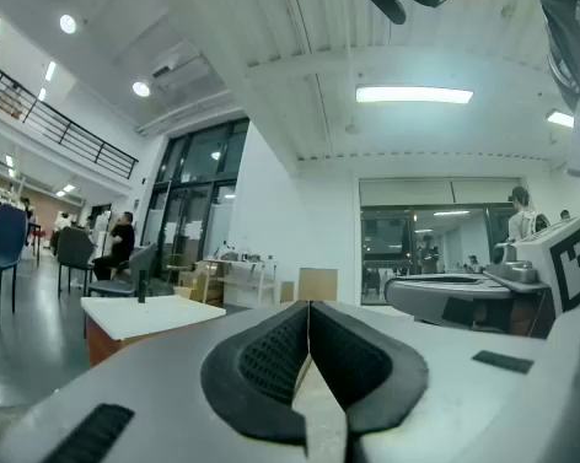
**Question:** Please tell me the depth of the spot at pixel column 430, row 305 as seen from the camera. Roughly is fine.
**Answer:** 13 centimeters

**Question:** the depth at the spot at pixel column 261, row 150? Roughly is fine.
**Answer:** 366 centimeters

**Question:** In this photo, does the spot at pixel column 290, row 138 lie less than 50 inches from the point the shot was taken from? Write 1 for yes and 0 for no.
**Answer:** 0

